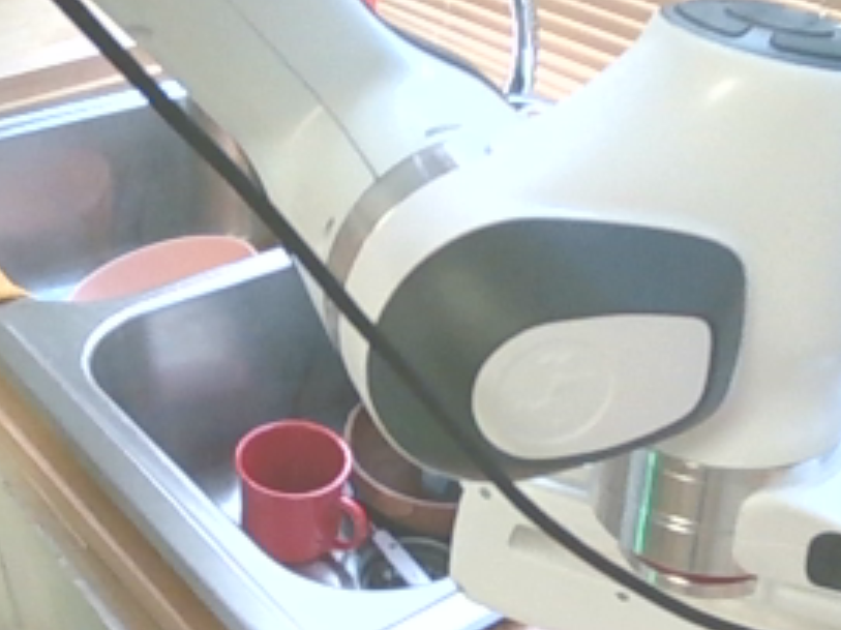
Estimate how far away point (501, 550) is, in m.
0.496
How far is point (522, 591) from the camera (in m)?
0.501
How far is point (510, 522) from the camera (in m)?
0.485
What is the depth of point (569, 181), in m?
0.331
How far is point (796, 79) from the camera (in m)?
0.327
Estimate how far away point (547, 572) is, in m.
0.488
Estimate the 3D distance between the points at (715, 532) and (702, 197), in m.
0.122
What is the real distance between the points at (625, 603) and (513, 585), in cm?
4.9
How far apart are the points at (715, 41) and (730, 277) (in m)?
0.064
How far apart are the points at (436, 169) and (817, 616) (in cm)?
21.4
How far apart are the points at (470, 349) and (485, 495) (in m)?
0.167
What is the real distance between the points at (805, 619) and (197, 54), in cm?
28.3
